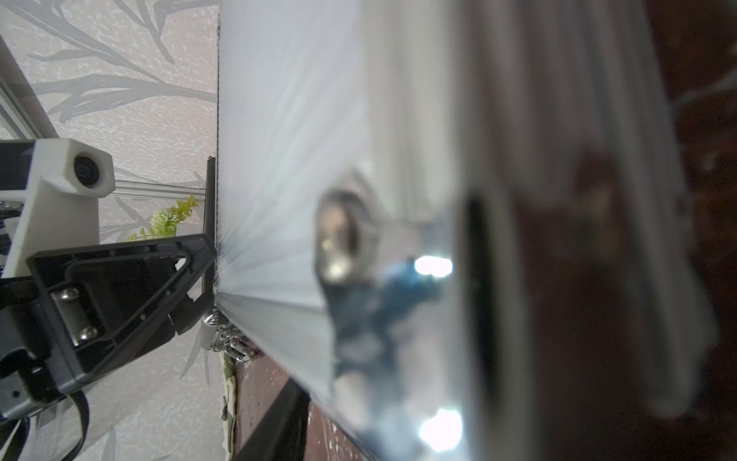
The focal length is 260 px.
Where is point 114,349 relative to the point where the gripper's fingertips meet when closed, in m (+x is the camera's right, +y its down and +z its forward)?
(-0.126, 0.005, 0.037)

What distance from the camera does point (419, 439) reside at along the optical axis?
0.198 feet

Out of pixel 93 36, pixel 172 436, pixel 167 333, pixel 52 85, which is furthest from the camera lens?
pixel 172 436

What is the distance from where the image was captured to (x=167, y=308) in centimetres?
14.5

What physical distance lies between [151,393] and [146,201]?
50.3 cm

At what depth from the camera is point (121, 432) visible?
24.56 inches

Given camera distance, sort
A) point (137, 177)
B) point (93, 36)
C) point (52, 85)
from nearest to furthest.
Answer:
point (93, 36), point (52, 85), point (137, 177)

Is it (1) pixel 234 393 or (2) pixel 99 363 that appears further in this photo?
(1) pixel 234 393

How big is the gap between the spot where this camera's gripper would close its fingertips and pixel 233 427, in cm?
62.1

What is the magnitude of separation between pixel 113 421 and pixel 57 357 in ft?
2.516

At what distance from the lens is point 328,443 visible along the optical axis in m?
0.167

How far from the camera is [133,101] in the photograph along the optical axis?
0.542m

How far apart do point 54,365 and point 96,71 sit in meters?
0.593

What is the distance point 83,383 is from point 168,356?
2.447 ft

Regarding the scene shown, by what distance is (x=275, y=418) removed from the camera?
0.070 metres

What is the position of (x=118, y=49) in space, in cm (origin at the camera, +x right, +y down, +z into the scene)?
(-42.1, -29.7, 45.1)

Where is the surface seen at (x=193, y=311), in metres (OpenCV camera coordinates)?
(-0.130, 0.058, 0.202)

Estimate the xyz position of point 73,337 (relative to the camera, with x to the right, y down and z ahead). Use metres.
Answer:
(-0.139, 0.048, 0.126)

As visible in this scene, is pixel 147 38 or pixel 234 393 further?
pixel 234 393

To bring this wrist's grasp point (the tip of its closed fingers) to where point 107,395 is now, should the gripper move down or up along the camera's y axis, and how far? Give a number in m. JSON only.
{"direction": "down", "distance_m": 0.321}

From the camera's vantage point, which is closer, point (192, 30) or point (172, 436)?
point (192, 30)

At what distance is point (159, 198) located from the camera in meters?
0.806

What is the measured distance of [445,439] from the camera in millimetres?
58

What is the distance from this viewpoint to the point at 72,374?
4.85 inches

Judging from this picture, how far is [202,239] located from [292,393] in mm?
110

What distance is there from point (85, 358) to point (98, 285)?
3.4 cm
